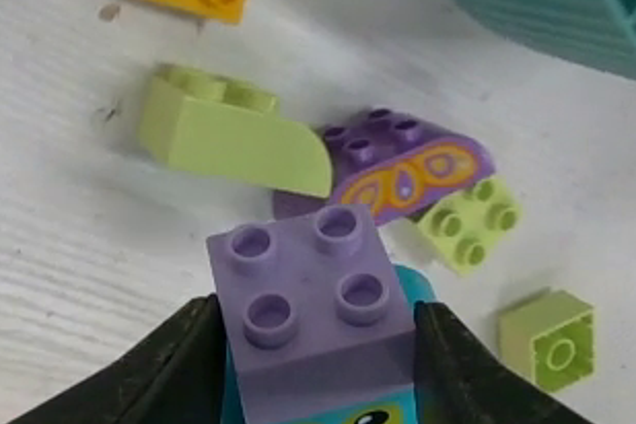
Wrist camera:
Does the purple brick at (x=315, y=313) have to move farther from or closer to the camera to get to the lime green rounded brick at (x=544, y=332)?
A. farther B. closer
A. farther

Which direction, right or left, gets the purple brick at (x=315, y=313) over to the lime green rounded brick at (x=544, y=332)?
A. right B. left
A. right

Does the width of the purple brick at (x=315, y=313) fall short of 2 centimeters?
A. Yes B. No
B. No

